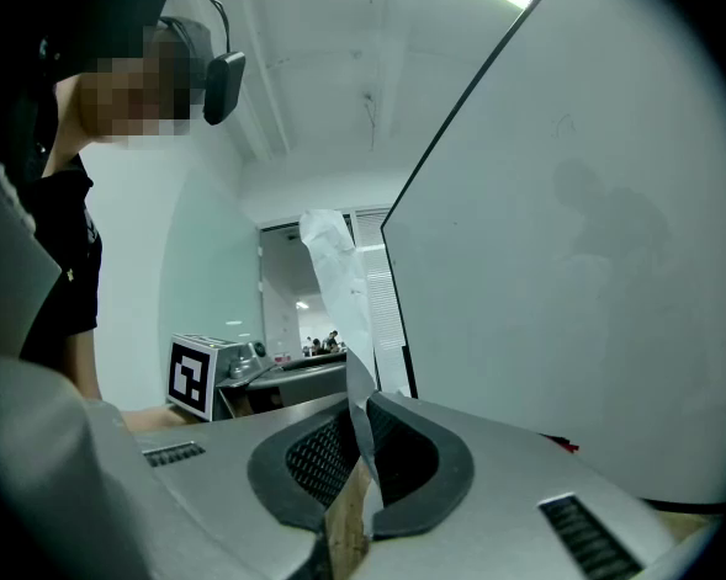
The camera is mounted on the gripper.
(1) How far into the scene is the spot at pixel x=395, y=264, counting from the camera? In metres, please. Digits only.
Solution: 0.755
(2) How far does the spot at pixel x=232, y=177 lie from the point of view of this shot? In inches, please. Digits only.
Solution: 59.2
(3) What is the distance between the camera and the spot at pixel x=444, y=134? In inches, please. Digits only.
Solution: 15.0
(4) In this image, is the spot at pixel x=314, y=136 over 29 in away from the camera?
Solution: Yes.
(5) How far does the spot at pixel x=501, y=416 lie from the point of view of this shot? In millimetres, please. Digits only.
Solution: 301
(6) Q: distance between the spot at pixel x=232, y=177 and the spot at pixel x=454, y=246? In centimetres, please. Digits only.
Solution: 213.7
